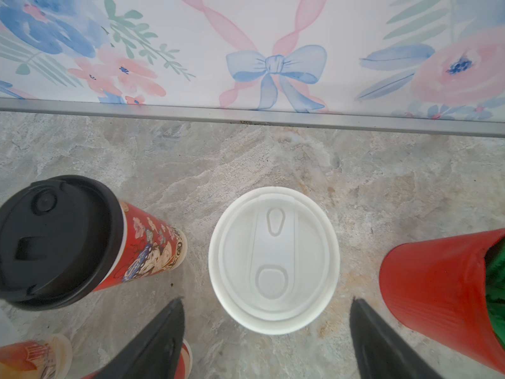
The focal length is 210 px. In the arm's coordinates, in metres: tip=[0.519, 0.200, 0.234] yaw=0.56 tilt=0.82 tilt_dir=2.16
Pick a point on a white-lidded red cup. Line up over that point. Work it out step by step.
White-lidded red cup: pixel (274, 259)
Going straight down, the gripper lands at: (274, 301)
Gap right in the picture ~ 0.000 m
Gap up in the picture ~ 0.022 m
Picture right, in the arm's axes = (cos(yaw), sin(yaw)) = (cos(0.56), sin(0.56)) = (0.847, 0.531)
Picture up, in the arm's axes = (-sin(yaw), cos(yaw)) = (-0.531, 0.847)
Move = gap right * picture right + gap up * picture up = 0.000 * (0.847, 0.531) + 0.022 * (-0.531, 0.847) = (-0.012, 0.019) m
New position = tip + move = (0.519, 0.200) + (-0.012, 0.019) = (0.507, 0.219) m
Distance to move = sqrt((-0.012)**2 + 0.019**2) = 0.022 m
Lined up already (within 0.02 m)? 0.022 >= 0.02, so no
